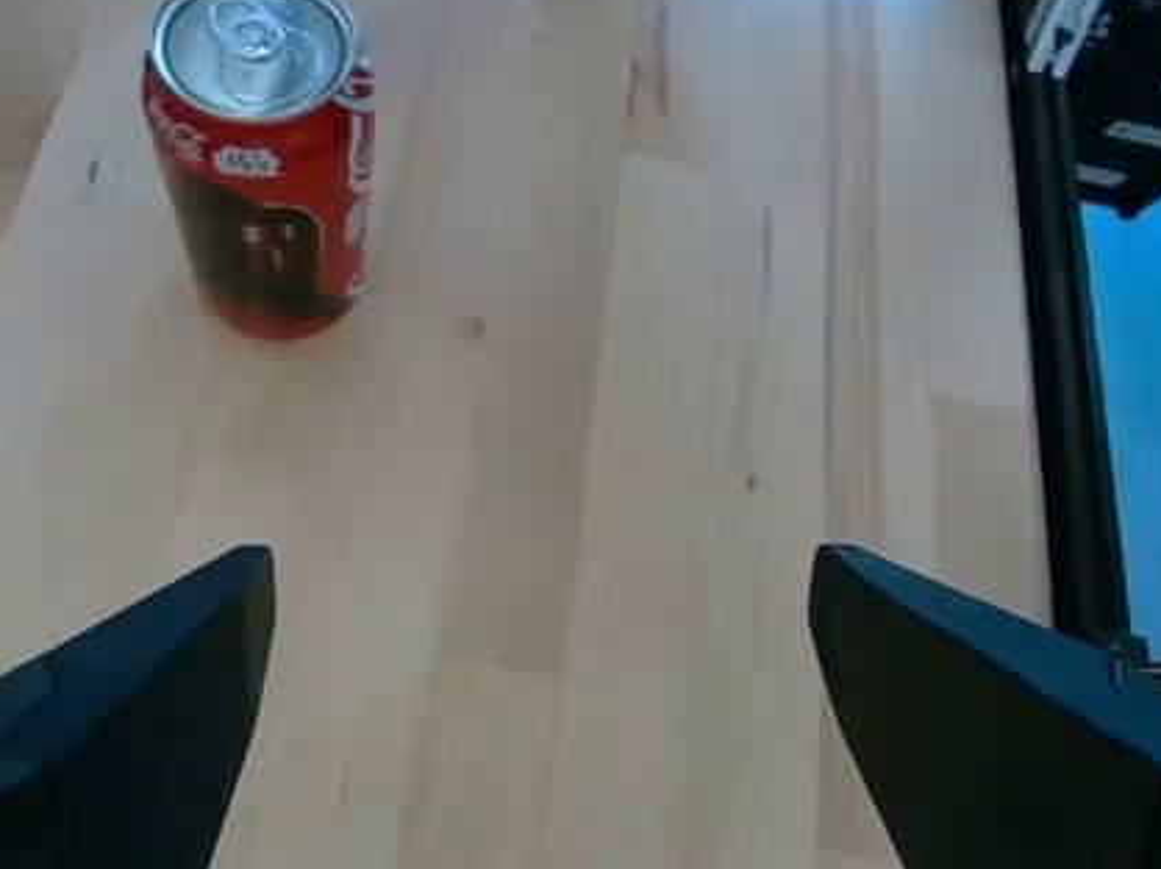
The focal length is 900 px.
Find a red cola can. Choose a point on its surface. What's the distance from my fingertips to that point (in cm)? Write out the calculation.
Where the fingertips would meet: at (533, 583), depth ≈ 11.0 cm
Red cola can: at (259, 73), depth ≈ 23.7 cm
Ahead = object depth - fingertip depth = 23.7 - 11.0 = 12.7 cm
Right of the fingertips ≈ -6.0 cm
Down from the fingertips ≈ -11.2 cm
Straight-line distance = sqrt(ahead^2 + right^2 + down^2) = sqrt(12.7^2 + (-6.0)^2 + (-11.2)^2) = 18.0 cm
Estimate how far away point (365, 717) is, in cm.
29.6
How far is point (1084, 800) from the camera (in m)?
0.064
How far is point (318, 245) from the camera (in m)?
0.284
